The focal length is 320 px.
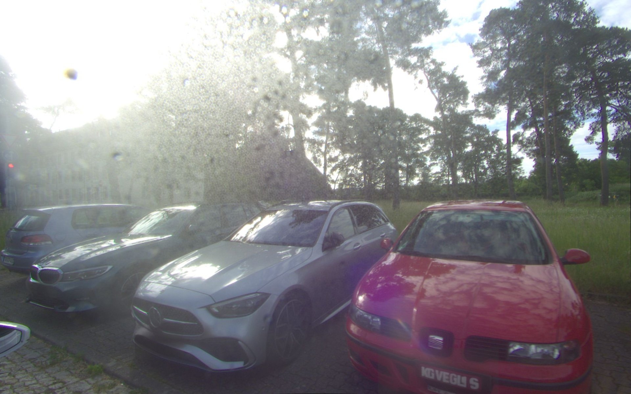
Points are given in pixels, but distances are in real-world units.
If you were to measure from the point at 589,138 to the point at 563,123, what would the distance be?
20.9 ft

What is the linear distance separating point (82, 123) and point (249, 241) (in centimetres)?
2327

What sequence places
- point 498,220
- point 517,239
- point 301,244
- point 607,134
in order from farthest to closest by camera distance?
point 607,134 → point 517,239 → point 301,244 → point 498,220

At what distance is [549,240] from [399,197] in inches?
833

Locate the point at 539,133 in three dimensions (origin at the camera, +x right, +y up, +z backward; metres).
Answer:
(29.15, 8.68, -42.11)

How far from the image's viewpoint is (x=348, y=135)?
523 inches

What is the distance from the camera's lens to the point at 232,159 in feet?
83.2

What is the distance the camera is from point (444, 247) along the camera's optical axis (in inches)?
165

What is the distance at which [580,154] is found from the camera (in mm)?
41268

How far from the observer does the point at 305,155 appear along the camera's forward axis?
14.4 meters

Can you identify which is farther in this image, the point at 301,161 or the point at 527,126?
the point at 527,126

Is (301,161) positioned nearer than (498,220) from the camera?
No

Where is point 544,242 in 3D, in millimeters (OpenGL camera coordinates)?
(2175, -360, -3073)

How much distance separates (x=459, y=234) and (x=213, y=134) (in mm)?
8160

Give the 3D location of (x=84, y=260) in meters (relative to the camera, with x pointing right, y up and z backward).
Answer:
(-2.98, -0.72, -4.17)

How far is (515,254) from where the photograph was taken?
306cm

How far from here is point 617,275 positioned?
4.64 meters

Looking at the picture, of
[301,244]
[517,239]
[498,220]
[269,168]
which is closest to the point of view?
[498,220]

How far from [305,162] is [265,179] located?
3.95 metres

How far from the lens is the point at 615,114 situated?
3601 centimetres

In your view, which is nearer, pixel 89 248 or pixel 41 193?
pixel 89 248

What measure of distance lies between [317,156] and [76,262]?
11.0 m

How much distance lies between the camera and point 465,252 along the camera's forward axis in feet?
13.0
